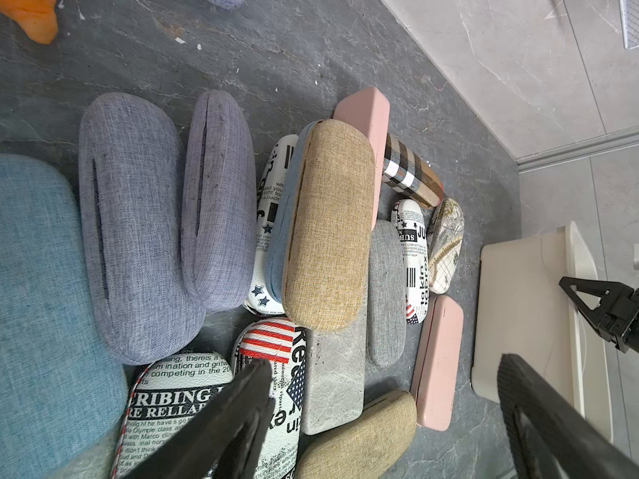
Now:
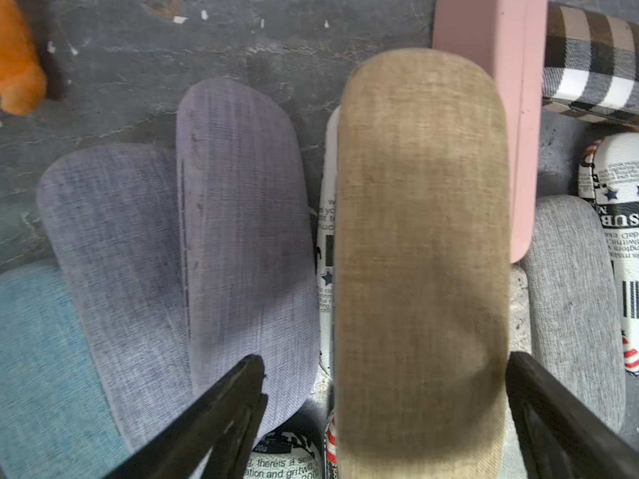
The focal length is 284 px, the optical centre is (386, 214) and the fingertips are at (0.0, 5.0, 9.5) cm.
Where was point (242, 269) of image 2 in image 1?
[237, 198]
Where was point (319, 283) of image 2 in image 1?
[259, 230]
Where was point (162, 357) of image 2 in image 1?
[162, 243]
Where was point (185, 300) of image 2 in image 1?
[188, 209]
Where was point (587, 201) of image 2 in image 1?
[394, 227]
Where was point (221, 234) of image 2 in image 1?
[231, 174]
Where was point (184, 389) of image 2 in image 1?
[169, 271]
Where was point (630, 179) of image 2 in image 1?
[411, 219]
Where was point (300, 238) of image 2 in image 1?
[255, 198]
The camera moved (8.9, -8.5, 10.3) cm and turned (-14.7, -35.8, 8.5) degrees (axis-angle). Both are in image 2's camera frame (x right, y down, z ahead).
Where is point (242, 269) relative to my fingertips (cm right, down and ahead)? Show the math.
Match in image 1: (237, 198)
Lens distortion: small
Corrected for the turn = (237, 198) rotated by (14.7, 35.8, -8.5) degrees = (419, 134)
Disparity in x = 419 - 242 = 177 px
Pixels from centre = 419 - 386 = 33 px
Depth = (focal length × move right - pixels from centre × move ahead) / disparity = (284 × 8.9 - 33 × 10.3) / 177 = (2527.6 - 339.9) / 177 = 2187.7 / 177 = 12.4 cm
Right of the camera = (x - centre x) × depth / focal length = (242 - 386) × 12.4 / 284 = -6.3 cm
Down from the camera = (y - centre y) × depth / focal length = (269 - 214) × 12.4 / 284 = 2.4 cm
Offset = (right, down, depth) - fingertips = (-6.3, 2.4, 12.4) - (0.0, 5.0, 9.5) = (-6.3, -2.6, 2.9) cm
Would the fingertips close on that exact spot? no
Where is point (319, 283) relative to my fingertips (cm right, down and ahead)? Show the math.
Match in image 1: (259, 230)
Lens distortion: small
Corrected for the turn = (259, 230) rotated by (14.7, 35.8, -8.5) degrees = (443, 160)
Disparity in x = 443 - 319 = 124 px
Pixels from centre = 443 - 386 = 57 px
Depth = (focal length × move right - pixels from centre × move ahead) / disparity = (284 × 8.9 - 57 × 10.3) / 124 = (2527.6 - 587.1) / 124 = 1940.5 / 124 = 15.6 cm
Right of the camera ≈ -3.7 cm
Down from the camera ≈ 3.5 cm
Offset = (right, down, depth) - fingertips = (-3.7, 3.5, 15.6) - (0.0, 5.0, 9.5) = (-3.7, -1.5, 6.1) cm
Would the fingertips close on that exact spot? no
